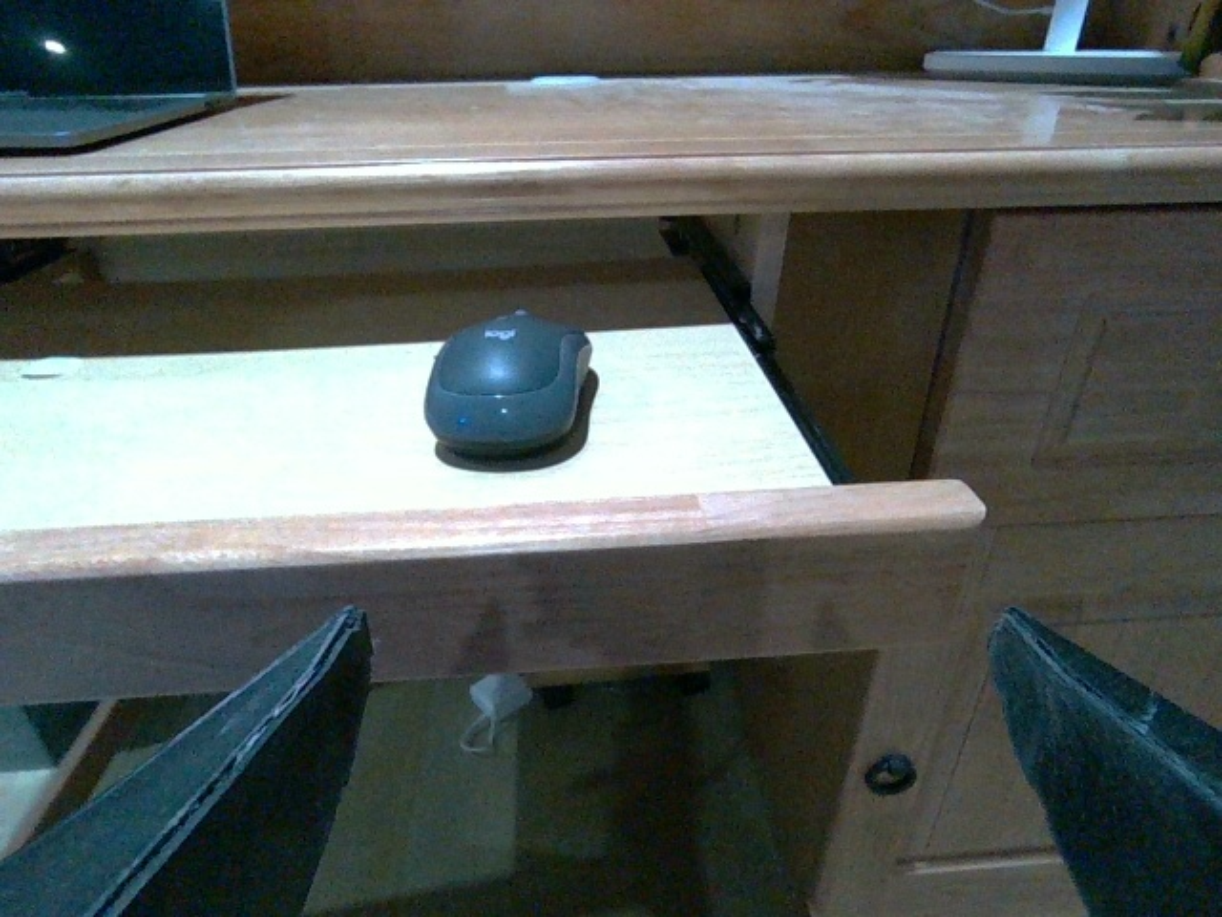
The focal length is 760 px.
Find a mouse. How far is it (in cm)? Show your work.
Location: (506, 381)
Opposite edges: (434, 366), (578, 404)
Size in pixels = sqrt((578 - 434)**2 + (404 - 366)**2) = 149 px
True size ~ 5.4 cm
Depth = focal length * true size / size in pixels = 760 * 5.4 / 149 = 27.5 cm
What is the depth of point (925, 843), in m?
0.649
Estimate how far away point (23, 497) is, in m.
0.260
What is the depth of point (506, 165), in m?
0.348
